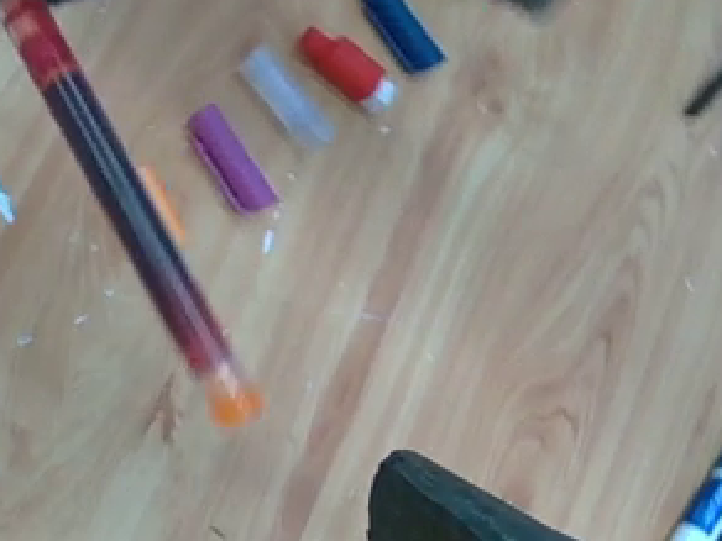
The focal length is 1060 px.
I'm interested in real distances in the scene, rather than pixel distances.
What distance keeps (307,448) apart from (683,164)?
0.24m

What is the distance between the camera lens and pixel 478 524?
0.378 feet

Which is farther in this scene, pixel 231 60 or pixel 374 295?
pixel 374 295

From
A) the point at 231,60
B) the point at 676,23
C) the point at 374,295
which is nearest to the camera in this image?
the point at 231,60

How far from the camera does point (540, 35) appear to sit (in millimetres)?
483

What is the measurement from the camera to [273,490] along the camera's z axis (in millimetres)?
381

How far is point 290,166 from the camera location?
1.313 ft

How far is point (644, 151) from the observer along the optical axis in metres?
0.51

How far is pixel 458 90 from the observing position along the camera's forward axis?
45.3 centimetres

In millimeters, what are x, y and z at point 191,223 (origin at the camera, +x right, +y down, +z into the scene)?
(-60, -17, 373)

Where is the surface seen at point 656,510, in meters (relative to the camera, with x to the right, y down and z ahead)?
(0.123, 0.105, 0.496)

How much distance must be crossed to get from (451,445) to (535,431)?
44 millimetres

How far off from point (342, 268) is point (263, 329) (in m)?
0.04

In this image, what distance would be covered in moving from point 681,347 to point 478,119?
0.475ft

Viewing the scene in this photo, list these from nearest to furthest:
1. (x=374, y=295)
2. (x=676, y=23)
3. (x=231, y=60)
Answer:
(x=231, y=60) < (x=374, y=295) < (x=676, y=23)

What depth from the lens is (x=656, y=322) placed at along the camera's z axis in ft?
1.66

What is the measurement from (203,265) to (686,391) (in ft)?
0.81

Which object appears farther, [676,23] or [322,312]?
[676,23]

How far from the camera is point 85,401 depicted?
13.44 inches

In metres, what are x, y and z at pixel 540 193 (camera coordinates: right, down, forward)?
(0.070, -0.031, 0.473)

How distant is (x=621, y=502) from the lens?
0.48 metres

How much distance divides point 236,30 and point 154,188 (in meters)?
0.07

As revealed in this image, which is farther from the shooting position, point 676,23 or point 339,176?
point 676,23
